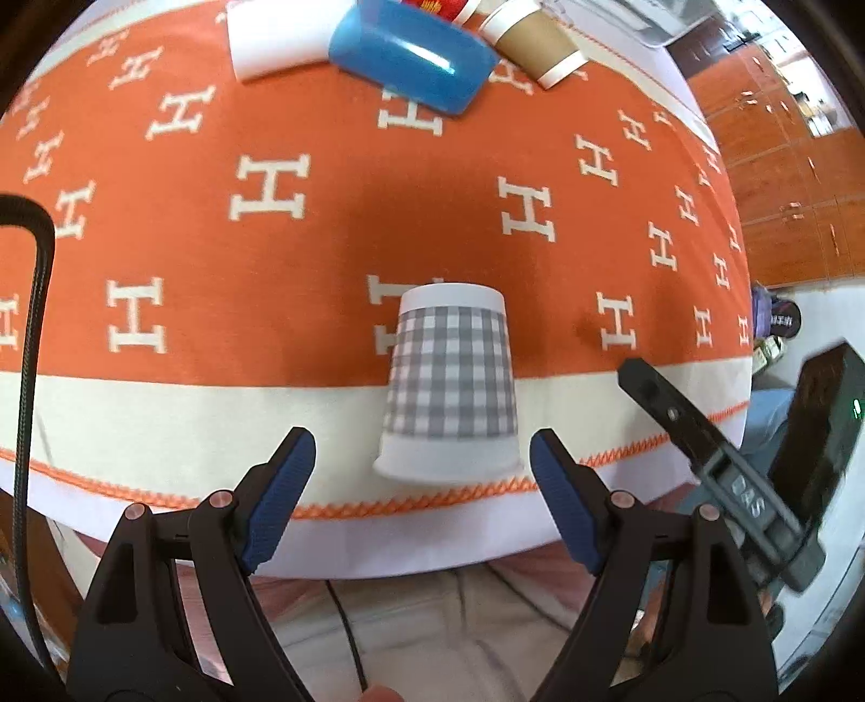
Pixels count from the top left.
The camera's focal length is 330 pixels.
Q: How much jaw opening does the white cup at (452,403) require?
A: Best guess: 5.6 centimeters.
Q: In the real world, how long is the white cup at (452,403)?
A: I'd say 8.6 centimeters.
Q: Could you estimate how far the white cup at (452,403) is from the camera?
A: 13.2 centimeters or so.
